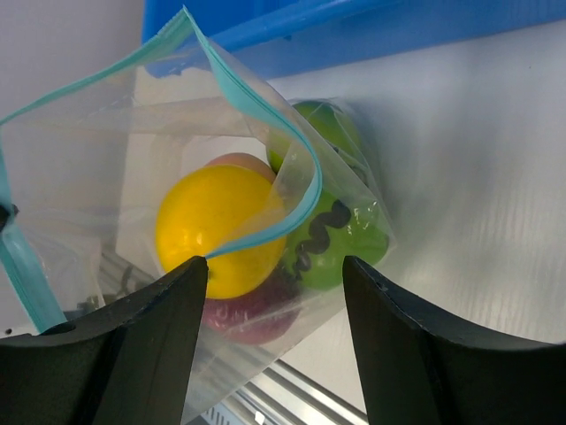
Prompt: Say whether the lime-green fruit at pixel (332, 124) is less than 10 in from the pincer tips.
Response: Yes

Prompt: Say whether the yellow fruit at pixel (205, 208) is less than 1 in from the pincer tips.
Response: No

